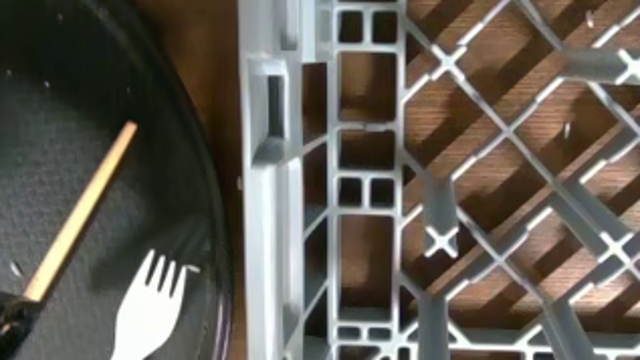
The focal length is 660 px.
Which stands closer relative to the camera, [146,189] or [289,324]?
[289,324]

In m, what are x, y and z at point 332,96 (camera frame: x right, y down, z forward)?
(0.006, -0.034, 0.270)

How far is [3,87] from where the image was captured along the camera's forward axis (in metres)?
0.310

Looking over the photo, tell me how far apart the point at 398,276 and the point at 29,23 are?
0.194 meters

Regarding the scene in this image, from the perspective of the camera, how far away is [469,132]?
0.278 m

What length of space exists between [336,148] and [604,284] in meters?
0.135

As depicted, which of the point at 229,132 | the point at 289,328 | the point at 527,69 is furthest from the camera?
the point at 229,132

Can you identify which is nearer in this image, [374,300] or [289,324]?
[289,324]

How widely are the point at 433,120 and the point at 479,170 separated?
0.099 ft

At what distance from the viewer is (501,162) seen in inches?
11.01

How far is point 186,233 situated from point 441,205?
0.123 meters

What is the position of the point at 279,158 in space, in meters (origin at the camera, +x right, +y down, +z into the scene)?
(-0.011, -0.006, 0.201)

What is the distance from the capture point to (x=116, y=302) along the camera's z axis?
1.055ft

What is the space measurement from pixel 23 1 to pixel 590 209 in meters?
0.252

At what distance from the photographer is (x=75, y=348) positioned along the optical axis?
0.330 meters

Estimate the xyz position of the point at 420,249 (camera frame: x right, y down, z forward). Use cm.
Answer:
(4.6, 3.2, 29.2)

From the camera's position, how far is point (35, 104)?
0.309 metres

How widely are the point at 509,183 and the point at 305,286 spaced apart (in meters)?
0.099

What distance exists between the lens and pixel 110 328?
0.325 meters

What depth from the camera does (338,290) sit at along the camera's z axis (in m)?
0.293

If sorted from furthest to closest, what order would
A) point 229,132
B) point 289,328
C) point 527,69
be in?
point 229,132
point 527,69
point 289,328

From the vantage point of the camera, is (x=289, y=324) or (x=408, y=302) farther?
(x=408, y=302)

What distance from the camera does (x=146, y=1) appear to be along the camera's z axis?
29.4 centimetres
